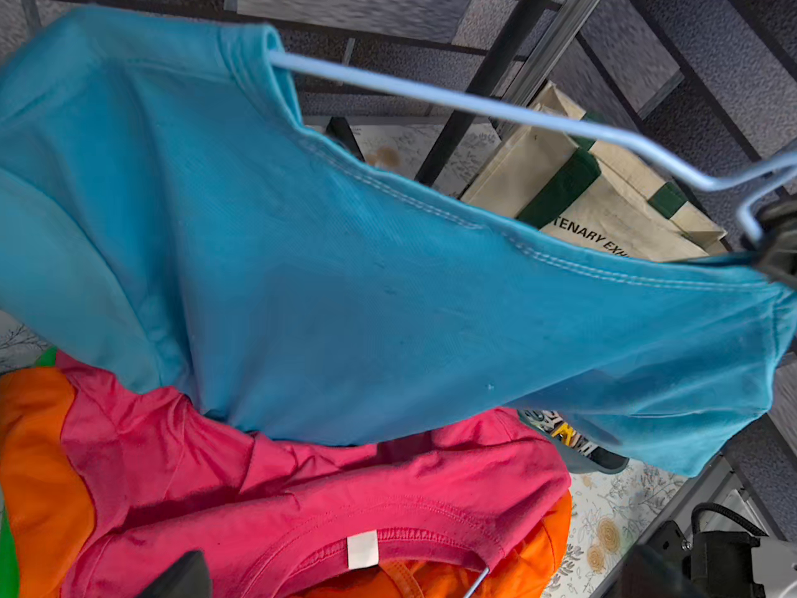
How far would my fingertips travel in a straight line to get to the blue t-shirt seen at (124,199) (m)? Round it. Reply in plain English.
Measured from the fingertips, the blue t-shirt is 0.17 metres away.
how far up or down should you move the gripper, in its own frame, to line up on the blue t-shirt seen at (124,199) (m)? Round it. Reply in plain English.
For the arm to point straight at the blue t-shirt seen at (124,199), its up/down shift in the gripper's own frame is 0.05 metres up.
